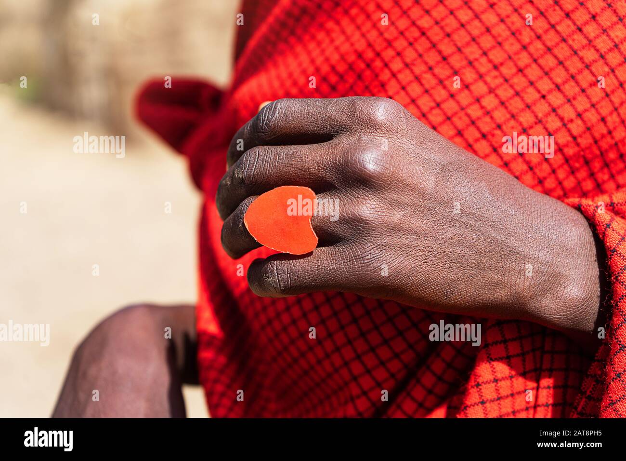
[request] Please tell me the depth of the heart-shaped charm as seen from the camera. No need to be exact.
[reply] About 34 centimetres
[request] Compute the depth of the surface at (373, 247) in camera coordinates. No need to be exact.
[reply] About 33 centimetres
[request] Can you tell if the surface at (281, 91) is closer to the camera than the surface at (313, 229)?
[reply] No
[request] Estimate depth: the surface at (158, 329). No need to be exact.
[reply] About 47 centimetres
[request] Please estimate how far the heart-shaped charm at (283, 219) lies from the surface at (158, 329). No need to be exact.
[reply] About 16 centimetres
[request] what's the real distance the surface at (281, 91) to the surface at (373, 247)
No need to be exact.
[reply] About 13 centimetres
